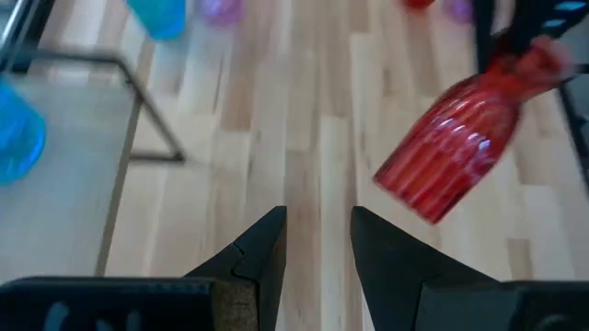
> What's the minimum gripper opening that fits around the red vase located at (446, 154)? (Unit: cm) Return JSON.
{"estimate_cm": 4.1}
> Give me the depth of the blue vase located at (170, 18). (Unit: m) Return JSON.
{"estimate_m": 0.371}
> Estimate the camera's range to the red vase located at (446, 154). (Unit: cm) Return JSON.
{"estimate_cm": 16.2}
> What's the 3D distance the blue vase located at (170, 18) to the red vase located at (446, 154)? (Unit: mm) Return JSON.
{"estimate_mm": 365}
